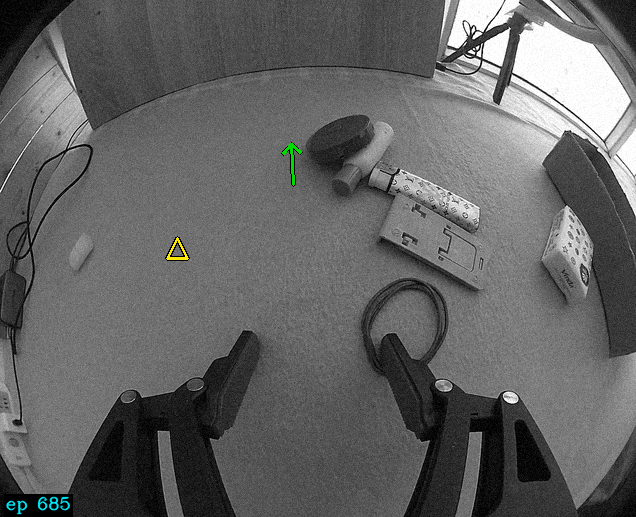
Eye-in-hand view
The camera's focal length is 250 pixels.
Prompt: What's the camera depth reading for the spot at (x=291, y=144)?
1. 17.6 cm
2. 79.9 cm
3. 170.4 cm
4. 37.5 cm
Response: 1

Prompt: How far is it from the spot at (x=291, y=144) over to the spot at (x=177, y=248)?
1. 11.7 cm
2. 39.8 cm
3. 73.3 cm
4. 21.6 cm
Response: 1

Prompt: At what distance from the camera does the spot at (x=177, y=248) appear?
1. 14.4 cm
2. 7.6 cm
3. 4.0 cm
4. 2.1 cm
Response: 1

